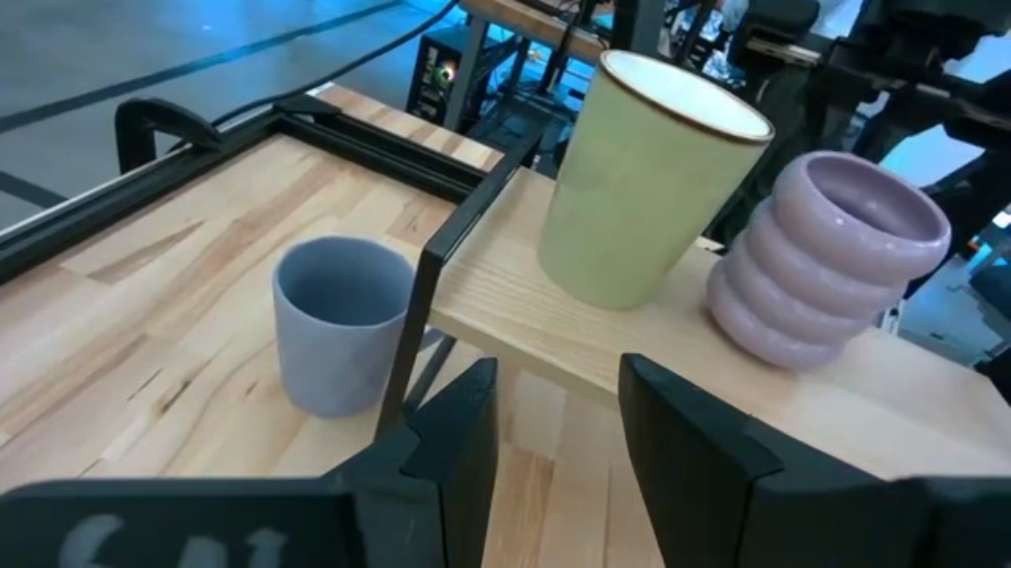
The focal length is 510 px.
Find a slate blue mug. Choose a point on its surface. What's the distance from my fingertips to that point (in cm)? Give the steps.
Where the fingertips would meet: pixel (558, 379), depth: about 11.0 cm
Slate blue mug: pixel (342, 276), depth: about 35.7 cm
Ahead = object depth - fingertip depth = 35.7 - 11.0 = 24.7 cm
Right of the fingertips: about -12.8 cm
Down from the fingertips: about -2.8 cm
Straight-line distance = sqrt(ahead^2 + right^2 + down^2) = sqrt(24.7^2 + (-12.8)^2 + (-2.8)^2) = 28.0 cm
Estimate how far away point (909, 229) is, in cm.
27.0
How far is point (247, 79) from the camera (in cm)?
246.4
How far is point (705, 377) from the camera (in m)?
0.281
